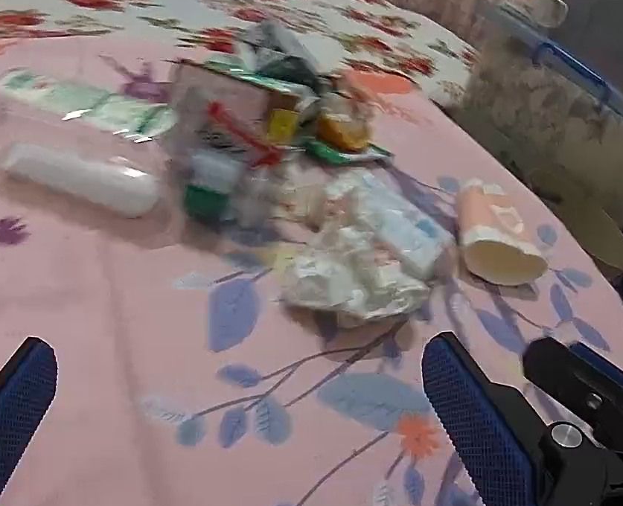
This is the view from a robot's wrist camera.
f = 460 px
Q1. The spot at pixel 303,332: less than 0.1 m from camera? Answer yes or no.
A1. No

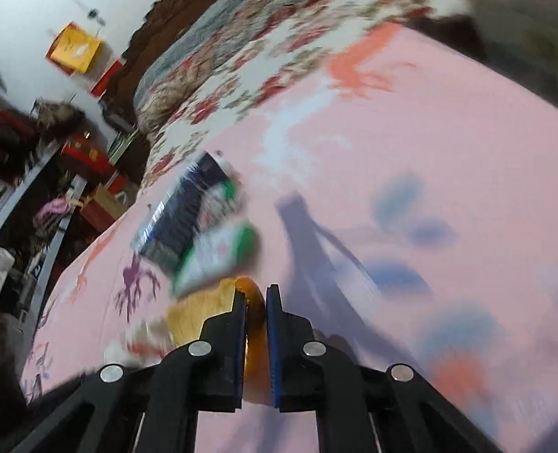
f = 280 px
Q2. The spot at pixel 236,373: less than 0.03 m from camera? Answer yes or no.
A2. No

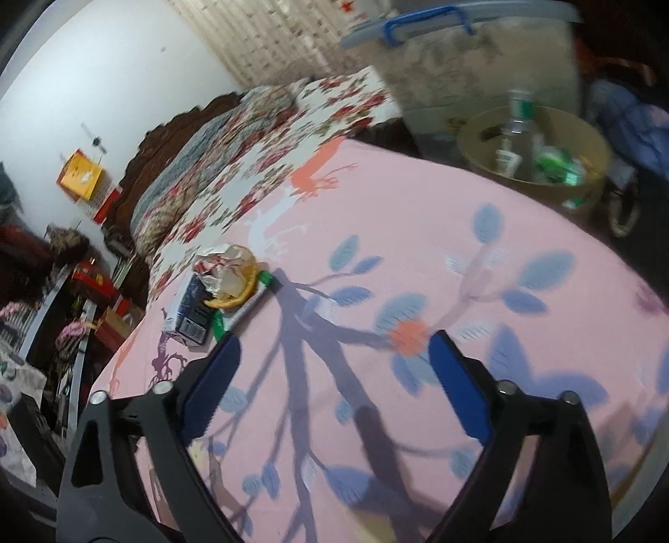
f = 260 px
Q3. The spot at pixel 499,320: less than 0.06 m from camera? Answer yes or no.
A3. No

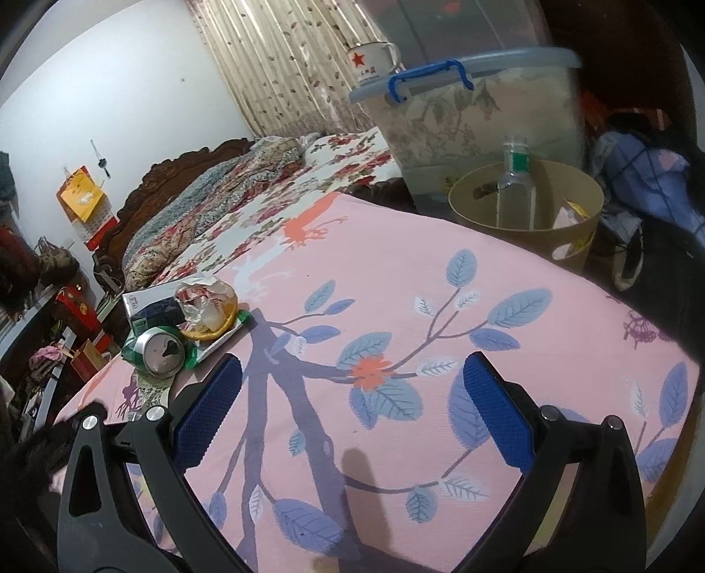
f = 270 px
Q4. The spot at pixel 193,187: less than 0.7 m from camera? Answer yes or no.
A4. No

